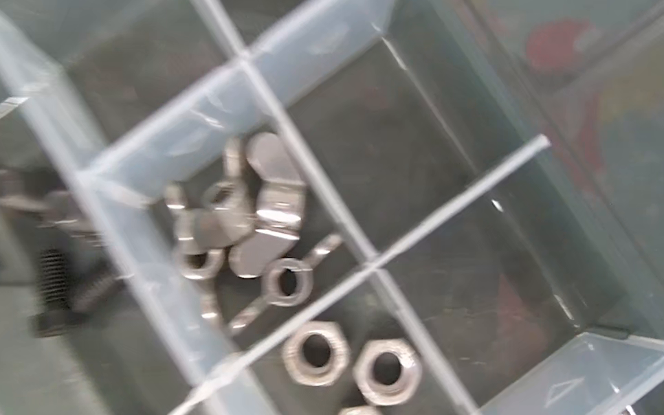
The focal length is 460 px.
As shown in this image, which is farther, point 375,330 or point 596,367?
point 375,330

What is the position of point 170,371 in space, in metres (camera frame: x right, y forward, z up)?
(-0.069, 0.188, -0.066)

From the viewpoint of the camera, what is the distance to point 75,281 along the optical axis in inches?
7.32

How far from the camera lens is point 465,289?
0.636 ft

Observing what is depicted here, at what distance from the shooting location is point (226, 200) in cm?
17.8

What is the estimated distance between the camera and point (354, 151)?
0.20 m

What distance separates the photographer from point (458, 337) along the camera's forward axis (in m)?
0.19

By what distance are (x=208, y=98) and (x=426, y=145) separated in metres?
0.10

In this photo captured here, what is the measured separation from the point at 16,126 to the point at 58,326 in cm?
8.7

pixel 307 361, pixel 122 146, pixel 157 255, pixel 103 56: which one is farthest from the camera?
pixel 103 56

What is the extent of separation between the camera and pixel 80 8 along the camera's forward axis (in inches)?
7.39

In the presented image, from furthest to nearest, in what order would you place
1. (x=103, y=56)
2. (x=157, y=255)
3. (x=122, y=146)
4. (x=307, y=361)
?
(x=103, y=56) > (x=307, y=361) > (x=157, y=255) > (x=122, y=146)

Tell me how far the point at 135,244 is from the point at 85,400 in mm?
82

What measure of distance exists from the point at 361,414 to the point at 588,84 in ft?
0.53

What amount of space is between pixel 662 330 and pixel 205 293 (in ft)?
0.51

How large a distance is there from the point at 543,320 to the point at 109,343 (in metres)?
0.18

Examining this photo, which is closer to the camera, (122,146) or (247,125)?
(122,146)

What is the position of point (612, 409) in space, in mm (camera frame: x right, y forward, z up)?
(83, 136, -56)

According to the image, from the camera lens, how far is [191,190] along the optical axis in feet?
0.64

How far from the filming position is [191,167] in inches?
7.44

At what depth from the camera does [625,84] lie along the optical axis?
0.21 meters

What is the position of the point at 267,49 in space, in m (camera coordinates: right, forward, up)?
(-0.021, 0.151, 0.046)
